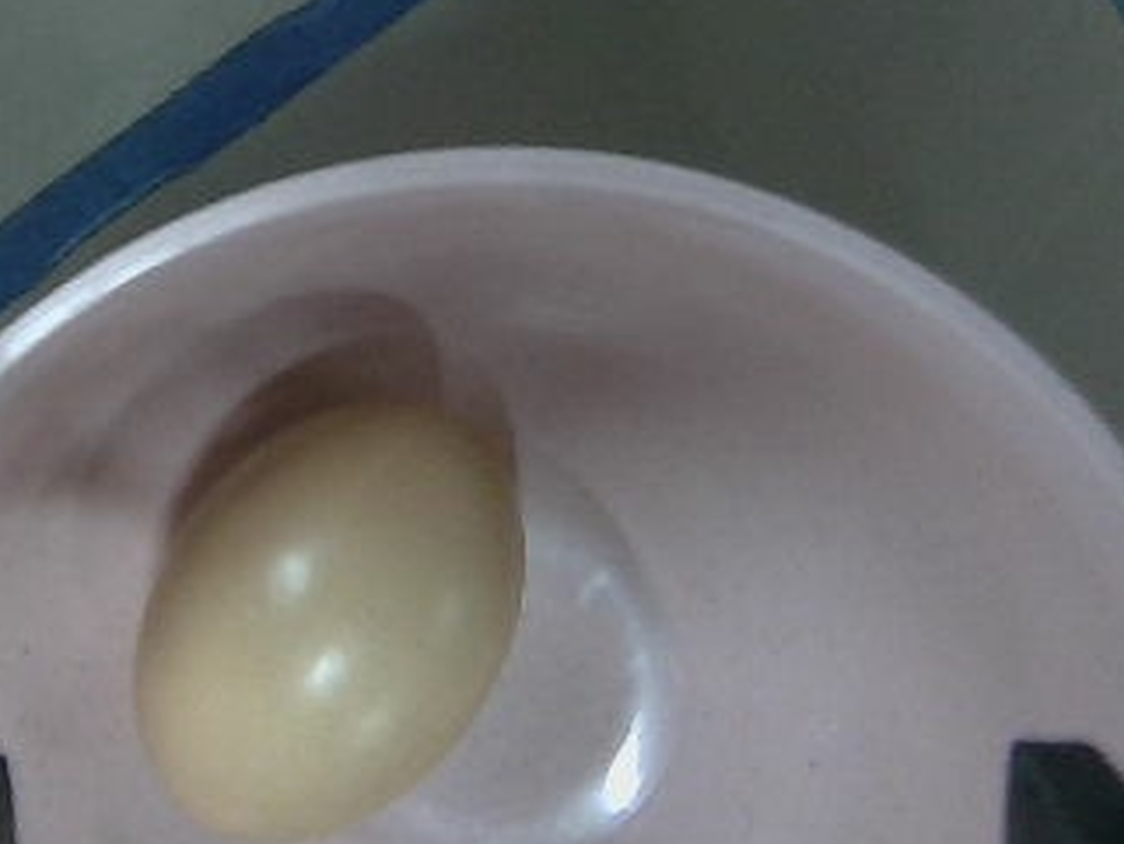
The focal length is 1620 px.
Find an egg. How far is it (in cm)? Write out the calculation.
Pixel: (334, 607)
Opposite edges: (221, 833), (433, 410)
Span in pixels = √((433 - 221)² + (833 - 410)²) = 473 px
Physical span ≈ 5.7 cm
Distance from the camera = focal length × physical span / span in pixels = 1620 × 5.7 / 473 = 19.5 cm
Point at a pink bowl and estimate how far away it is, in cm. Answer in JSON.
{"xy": [845, 555], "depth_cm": 20.3}
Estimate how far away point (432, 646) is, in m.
0.19
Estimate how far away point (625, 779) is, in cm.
21.8
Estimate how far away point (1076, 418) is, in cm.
15.2
